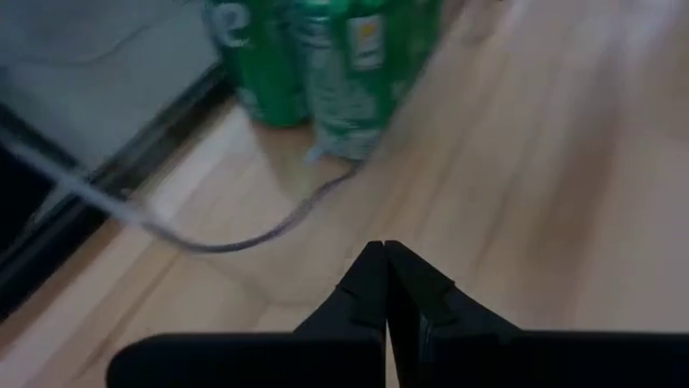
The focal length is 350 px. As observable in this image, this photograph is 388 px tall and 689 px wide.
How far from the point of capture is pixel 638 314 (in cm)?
17.6

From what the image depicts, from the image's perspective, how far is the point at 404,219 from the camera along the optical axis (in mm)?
216

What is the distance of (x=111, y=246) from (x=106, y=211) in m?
0.027

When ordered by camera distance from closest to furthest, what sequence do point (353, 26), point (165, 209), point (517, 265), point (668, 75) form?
point (353, 26), point (517, 265), point (165, 209), point (668, 75)

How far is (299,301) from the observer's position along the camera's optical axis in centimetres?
19.5

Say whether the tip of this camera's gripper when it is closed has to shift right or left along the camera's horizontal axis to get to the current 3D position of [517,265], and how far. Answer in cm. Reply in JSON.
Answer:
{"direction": "right", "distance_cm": 8.5}

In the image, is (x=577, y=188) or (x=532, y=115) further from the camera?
(x=532, y=115)

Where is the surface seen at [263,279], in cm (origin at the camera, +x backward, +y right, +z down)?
(-20.4, -4.9, 4.8)

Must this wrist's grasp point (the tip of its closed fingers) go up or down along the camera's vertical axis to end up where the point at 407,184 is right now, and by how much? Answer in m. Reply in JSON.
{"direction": "up", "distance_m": 0.027}

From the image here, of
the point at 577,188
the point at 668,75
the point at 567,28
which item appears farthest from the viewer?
the point at 567,28

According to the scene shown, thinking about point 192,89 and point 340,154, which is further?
point 192,89

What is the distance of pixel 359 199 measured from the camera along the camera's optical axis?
22.6 centimetres

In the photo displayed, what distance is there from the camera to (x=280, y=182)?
238 mm

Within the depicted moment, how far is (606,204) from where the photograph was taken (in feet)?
0.683

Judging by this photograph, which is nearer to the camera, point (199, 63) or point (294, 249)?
point (294, 249)

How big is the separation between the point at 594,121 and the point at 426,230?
0.148m

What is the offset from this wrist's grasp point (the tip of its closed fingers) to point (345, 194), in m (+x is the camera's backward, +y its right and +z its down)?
(-0.119, -0.012, -0.021)

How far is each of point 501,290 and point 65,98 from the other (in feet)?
1.235

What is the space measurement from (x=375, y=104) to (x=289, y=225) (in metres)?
0.091

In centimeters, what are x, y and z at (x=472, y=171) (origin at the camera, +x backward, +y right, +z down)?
(-22.9, 8.2, -1.7)

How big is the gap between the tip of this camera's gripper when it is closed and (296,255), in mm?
109

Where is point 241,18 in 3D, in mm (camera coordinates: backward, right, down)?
(-179, -54, -92)

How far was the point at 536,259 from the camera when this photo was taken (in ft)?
0.640

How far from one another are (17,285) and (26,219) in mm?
42

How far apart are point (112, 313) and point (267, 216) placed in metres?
0.105

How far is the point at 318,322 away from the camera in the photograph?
6.0 centimetres

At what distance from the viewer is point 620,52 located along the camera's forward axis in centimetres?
27.4
